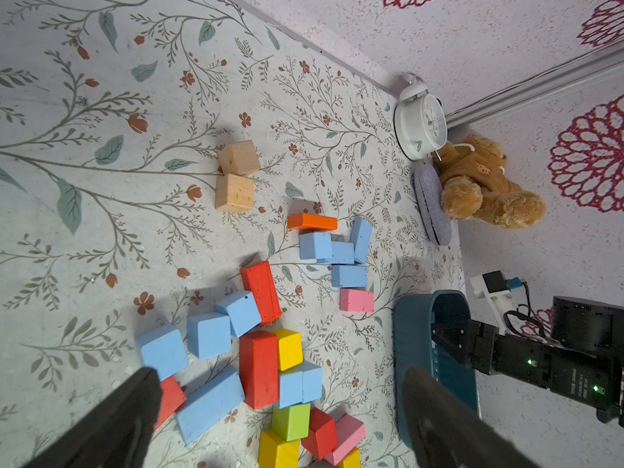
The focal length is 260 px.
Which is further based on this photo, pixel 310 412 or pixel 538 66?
pixel 538 66

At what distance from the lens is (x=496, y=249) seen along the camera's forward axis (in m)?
0.71

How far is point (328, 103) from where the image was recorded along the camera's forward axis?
0.42 meters

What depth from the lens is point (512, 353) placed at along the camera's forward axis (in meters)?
0.40

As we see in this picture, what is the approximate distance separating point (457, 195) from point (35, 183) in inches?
23.30

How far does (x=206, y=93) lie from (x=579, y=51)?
739 mm

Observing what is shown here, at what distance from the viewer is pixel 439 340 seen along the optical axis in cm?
47.0

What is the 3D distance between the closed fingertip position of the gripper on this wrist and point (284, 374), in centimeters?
19.5

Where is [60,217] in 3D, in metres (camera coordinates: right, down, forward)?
(-0.194, -0.012, 0.183)

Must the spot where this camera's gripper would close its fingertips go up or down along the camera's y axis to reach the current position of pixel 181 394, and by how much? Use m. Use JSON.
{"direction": "down", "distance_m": 0.078}

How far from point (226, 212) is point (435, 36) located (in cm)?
47.7

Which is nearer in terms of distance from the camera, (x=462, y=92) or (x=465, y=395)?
(x=465, y=395)

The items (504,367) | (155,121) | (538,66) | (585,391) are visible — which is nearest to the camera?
(155,121)

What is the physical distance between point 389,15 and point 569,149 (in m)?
0.49

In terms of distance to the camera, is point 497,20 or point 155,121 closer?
point 155,121

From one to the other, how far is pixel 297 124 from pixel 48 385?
358mm

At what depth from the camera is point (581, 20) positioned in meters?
0.50

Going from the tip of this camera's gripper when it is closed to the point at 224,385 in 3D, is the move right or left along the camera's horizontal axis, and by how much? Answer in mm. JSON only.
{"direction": "left", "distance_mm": 73}

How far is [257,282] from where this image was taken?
0.28m

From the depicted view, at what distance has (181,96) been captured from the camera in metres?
0.26

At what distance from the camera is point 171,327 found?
0.685 feet

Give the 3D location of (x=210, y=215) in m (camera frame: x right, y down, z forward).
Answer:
(-0.109, -0.018, 0.266)

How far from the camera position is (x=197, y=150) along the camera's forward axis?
0.26m

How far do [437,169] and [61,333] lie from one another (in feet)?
2.38

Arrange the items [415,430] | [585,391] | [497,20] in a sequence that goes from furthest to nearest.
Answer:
[497,20], [585,391], [415,430]

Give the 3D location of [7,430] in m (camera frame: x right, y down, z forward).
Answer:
(-0.201, 0.122, 0.153)

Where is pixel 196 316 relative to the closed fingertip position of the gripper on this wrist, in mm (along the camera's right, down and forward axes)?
(-99, 22, 139)
